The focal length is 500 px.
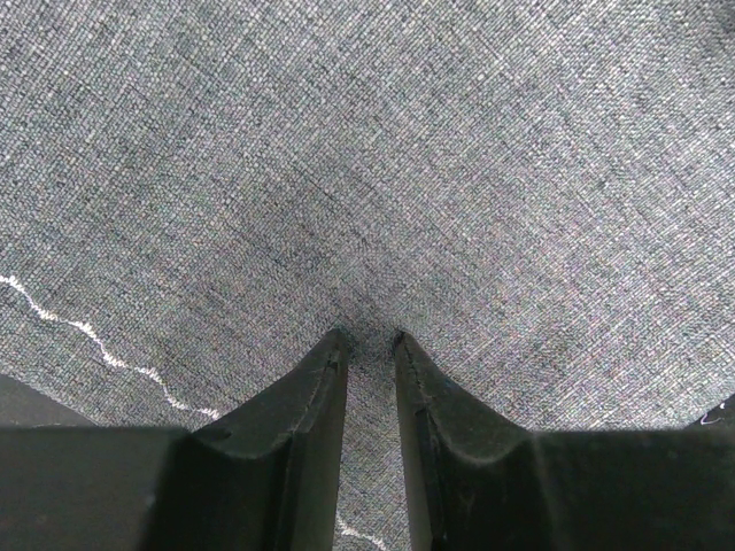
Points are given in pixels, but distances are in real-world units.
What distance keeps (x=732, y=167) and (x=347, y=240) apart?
102 millimetres

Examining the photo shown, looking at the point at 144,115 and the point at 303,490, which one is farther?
the point at 144,115

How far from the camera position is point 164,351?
15.2 centimetres

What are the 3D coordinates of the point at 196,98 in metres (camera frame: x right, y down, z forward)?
(-0.041, -0.043, 0.121)

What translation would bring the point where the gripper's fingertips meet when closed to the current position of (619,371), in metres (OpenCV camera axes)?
(0.081, 0.012, 0.008)

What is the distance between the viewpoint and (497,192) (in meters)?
0.129

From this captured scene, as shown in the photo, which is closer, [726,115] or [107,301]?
[726,115]

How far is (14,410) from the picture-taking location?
0.161m

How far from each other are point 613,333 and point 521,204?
54 mm

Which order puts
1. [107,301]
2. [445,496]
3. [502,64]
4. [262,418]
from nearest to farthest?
[445,496] < [262,418] < [502,64] < [107,301]

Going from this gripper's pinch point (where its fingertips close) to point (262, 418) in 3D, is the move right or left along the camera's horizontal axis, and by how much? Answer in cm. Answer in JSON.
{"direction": "left", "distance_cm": 1.8}

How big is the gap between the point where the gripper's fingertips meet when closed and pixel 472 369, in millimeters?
35

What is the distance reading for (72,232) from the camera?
0.447 feet

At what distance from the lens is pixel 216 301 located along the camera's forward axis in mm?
144

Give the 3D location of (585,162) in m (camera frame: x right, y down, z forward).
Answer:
(0.055, -0.029, 0.125)

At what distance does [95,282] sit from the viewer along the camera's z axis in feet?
0.467

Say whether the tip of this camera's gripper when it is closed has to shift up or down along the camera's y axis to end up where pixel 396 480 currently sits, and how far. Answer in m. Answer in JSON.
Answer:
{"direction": "down", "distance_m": 0.053}

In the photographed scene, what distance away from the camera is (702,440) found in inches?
1.29

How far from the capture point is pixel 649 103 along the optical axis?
119 mm

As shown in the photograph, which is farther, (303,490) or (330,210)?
(330,210)

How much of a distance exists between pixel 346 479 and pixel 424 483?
0.369ft

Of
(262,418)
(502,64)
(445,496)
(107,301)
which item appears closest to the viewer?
(445,496)

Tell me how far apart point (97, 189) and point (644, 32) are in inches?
5.52

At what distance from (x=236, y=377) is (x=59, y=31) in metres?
0.102

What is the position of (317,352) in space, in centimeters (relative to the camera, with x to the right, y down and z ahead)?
(-1.2, 1.9, 12.2)

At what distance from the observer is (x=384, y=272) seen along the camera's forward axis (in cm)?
14.0

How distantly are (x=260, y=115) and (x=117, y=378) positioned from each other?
0.094 meters
